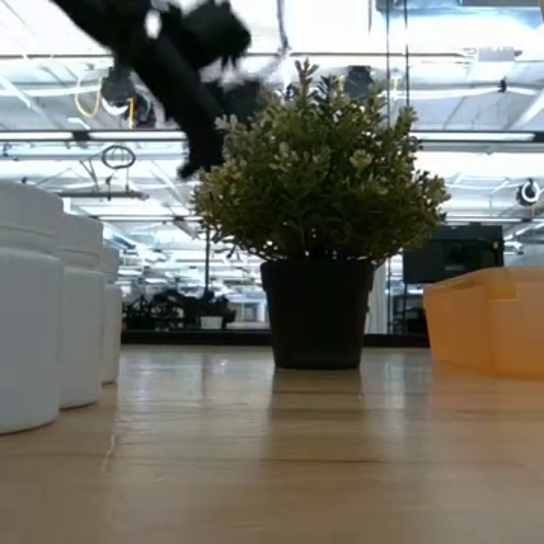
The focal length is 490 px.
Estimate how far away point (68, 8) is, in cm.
51.1
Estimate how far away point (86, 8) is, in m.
0.496
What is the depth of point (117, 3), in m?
0.487
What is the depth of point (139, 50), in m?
0.509
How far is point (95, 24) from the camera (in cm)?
51.5
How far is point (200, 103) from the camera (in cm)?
52.6
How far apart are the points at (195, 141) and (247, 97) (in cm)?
9.1
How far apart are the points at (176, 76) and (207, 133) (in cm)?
6.6
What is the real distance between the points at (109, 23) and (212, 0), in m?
0.125
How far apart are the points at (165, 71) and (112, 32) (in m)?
0.069
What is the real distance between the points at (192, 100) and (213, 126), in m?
0.034
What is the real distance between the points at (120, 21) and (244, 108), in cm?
15.9
